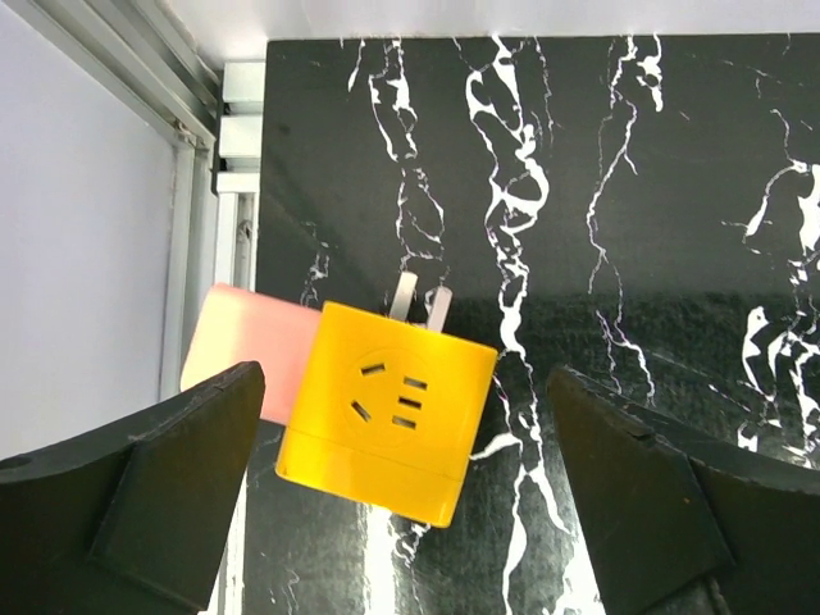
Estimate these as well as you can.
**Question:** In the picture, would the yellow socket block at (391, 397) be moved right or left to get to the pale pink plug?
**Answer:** left

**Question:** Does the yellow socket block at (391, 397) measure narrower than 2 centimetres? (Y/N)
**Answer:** N

